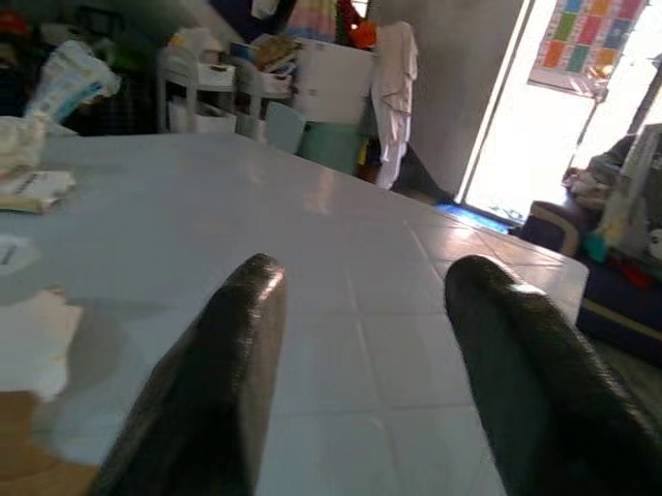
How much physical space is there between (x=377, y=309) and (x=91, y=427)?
0.810 feet

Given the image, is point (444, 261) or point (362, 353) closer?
point (362, 353)

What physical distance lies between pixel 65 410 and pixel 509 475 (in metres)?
0.25

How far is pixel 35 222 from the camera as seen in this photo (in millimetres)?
419

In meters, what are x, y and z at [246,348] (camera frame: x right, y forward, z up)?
(-0.013, 0.066, -0.016)

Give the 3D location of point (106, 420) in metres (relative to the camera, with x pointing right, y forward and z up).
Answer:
(-0.124, 0.235, -0.099)

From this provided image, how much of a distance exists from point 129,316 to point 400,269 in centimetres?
29.0

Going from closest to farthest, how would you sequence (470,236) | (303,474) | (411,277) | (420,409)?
(303,474), (420,409), (411,277), (470,236)

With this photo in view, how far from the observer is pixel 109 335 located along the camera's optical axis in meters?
0.29

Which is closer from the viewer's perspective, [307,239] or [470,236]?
[307,239]

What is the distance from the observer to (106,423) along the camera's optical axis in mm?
233

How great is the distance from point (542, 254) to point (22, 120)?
0.71 metres

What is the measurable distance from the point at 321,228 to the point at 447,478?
347 millimetres

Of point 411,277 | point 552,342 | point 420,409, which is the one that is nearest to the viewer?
point 552,342

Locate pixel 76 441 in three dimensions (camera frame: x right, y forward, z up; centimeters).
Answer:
(-13.1, 22.0, -10.4)

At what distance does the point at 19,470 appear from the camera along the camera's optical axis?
0.19 metres

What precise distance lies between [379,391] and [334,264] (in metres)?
0.19

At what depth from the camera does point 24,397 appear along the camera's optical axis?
0.716 feet

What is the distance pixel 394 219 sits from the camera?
2.073ft

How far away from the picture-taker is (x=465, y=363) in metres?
0.09

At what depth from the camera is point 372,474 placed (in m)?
0.24

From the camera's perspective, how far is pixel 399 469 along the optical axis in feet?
0.80

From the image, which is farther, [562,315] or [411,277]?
[411,277]
